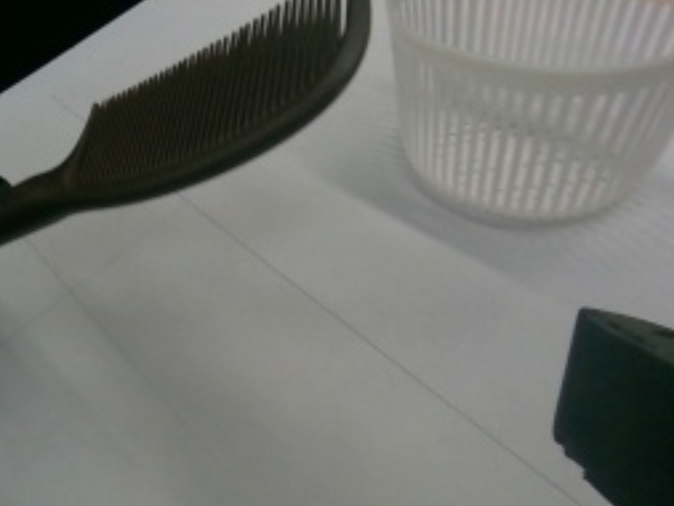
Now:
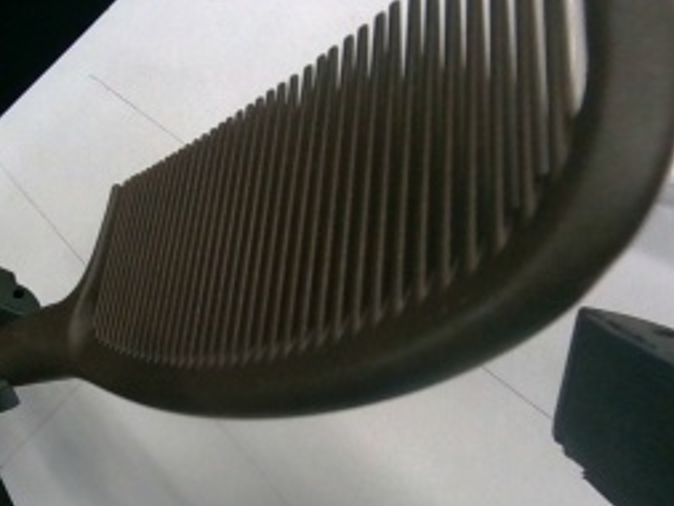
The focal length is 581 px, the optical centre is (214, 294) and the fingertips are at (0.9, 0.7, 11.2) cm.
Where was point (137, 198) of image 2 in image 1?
[119, 105]
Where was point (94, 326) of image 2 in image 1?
[81, 176]
